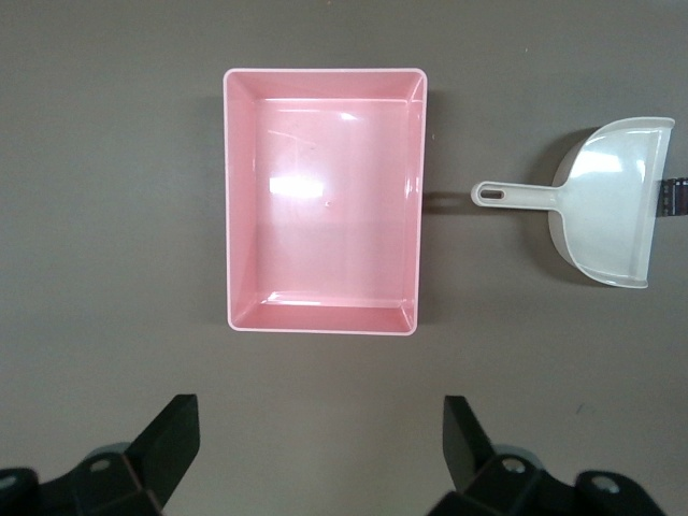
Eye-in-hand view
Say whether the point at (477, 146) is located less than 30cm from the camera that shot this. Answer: nope
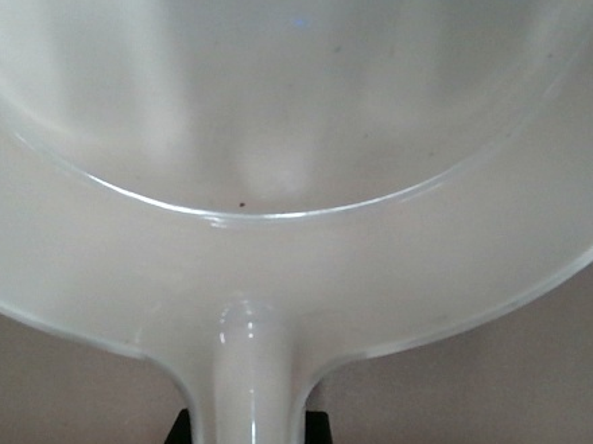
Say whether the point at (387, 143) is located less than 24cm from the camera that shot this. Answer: yep
